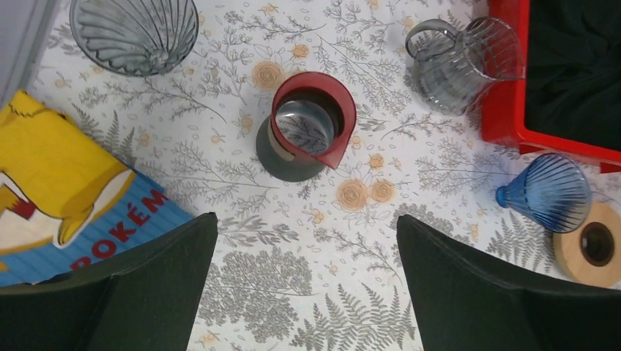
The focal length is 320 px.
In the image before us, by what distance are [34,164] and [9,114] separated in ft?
0.169

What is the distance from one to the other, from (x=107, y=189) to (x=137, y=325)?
29.1cm

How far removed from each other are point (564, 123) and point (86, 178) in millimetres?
604

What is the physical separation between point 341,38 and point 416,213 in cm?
25.3

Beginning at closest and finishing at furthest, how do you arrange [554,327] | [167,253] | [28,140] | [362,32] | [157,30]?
[554,327]
[167,253]
[28,140]
[157,30]
[362,32]

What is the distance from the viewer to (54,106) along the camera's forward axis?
341mm

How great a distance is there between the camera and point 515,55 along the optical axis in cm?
36.5

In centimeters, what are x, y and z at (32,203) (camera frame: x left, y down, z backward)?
(26.9, 2.4, -29.9)

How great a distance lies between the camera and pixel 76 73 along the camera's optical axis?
0.349 m

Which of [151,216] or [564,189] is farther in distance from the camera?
[564,189]

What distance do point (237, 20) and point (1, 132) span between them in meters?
0.273

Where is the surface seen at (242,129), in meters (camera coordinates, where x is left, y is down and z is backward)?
(0.084, -0.060, -0.379)

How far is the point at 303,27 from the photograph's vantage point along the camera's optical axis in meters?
0.411

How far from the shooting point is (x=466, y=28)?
0.349m

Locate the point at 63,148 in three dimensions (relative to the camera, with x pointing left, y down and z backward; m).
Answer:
(0.248, -0.031, -0.310)

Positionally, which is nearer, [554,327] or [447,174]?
[554,327]

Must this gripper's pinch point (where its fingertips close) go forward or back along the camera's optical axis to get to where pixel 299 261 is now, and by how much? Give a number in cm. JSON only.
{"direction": "forward", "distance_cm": 22.5}

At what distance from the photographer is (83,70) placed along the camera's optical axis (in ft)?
1.151

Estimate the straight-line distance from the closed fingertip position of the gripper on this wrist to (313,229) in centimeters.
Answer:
23.7

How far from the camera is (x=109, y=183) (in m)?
0.321

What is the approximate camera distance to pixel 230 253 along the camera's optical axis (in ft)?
1.181

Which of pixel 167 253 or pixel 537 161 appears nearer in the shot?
pixel 167 253

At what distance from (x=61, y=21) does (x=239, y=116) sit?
223 mm

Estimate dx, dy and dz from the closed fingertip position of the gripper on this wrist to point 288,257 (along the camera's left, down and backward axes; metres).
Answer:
(0.026, 0.074, -0.223)

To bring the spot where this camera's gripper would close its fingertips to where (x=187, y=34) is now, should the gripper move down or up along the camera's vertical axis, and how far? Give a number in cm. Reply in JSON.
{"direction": "up", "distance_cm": 16.1}

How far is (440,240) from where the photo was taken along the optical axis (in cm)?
10.5

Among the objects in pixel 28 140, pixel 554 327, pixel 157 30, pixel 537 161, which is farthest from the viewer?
pixel 537 161
